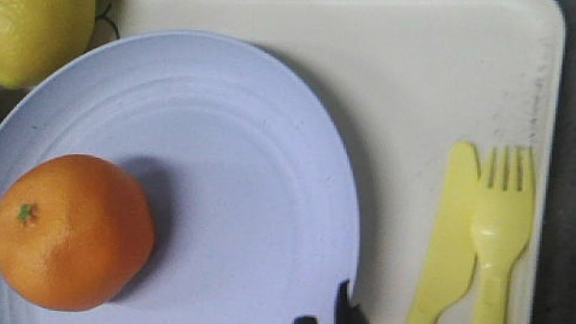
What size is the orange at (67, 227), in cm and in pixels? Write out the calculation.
Physical span ≈ 6.6 cm
Edge pixels: (19, 179), (124, 284)
Span in the image = √((124 − 19)² + (284 − 179)²) = 148 px
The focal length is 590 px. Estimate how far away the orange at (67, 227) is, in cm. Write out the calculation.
Depth = focal length × physical span ÷ span in the image = 590 × 6.6 ÷ 148 = 26.3 cm
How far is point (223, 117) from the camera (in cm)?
31.7
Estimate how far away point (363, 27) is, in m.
0.31
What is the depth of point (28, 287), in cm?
25.6
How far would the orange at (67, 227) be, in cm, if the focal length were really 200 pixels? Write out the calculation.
Depth = focal length × physical span ÷ span in the image = 200 × 6.6 ÷ 148 = 8.9 cm
